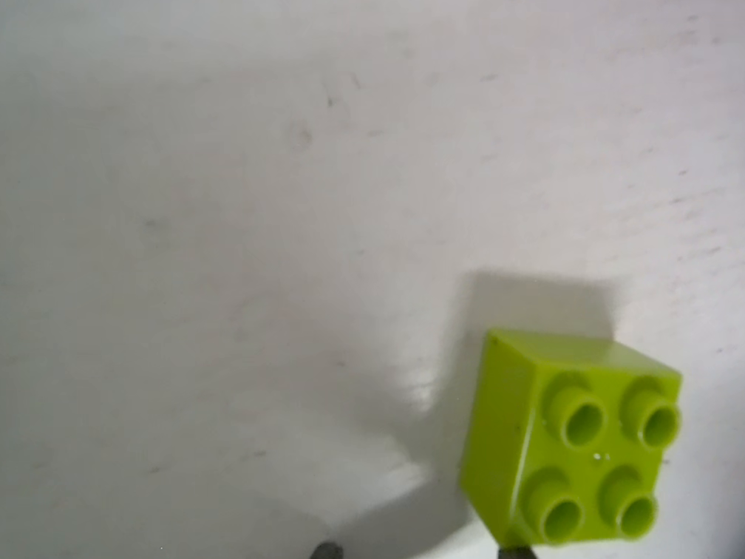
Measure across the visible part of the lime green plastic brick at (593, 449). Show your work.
Physical span ≈ 3.6 cm
Endpoints: (470, 427), (660, 462)
Span in the image = √((660 - 470)² + (462 - 427)²) = 193 px
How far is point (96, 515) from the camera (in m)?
0.081
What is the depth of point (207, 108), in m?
0.072
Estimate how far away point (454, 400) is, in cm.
9.8
